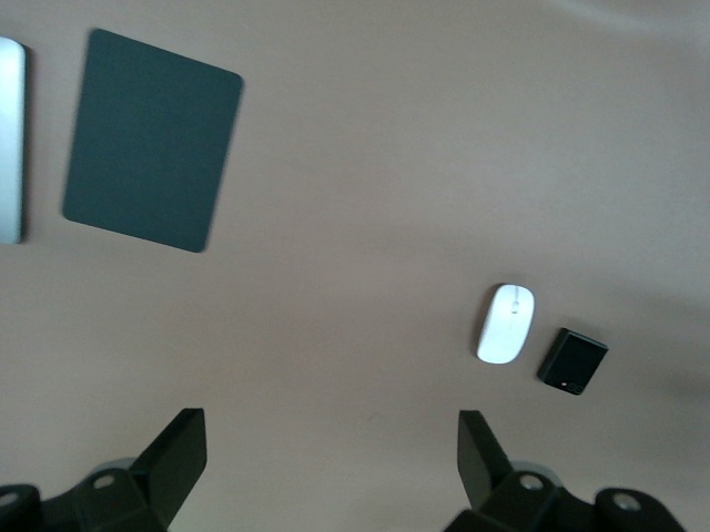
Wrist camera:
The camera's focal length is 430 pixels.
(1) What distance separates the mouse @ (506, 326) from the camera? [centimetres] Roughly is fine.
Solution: 56 cm
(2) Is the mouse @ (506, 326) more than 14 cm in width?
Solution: no
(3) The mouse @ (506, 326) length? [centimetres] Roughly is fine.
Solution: 11 cm
